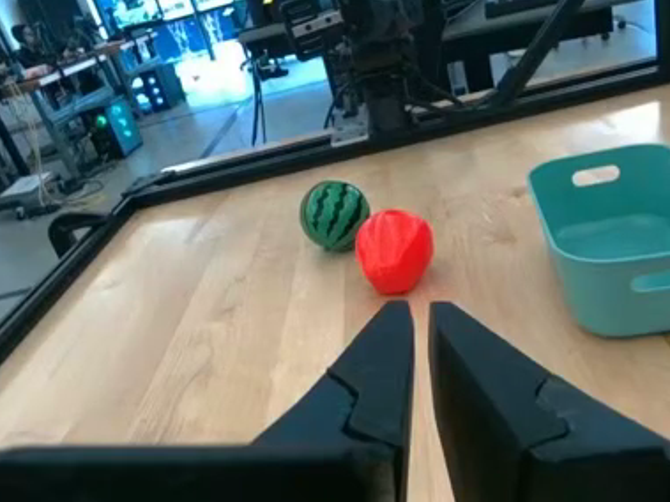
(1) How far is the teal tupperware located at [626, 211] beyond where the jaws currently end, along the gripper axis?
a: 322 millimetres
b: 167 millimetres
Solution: a
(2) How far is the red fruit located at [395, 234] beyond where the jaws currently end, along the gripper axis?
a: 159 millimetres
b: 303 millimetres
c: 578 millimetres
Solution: b
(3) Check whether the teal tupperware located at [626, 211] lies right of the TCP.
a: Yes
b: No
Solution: a
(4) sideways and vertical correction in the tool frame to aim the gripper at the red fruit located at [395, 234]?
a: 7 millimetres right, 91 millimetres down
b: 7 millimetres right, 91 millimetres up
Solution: a
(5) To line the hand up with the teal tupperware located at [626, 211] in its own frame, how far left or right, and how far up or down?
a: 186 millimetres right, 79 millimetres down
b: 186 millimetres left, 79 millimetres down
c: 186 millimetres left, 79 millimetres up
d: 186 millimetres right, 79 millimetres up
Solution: a
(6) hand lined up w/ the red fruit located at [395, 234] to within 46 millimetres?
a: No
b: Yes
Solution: a
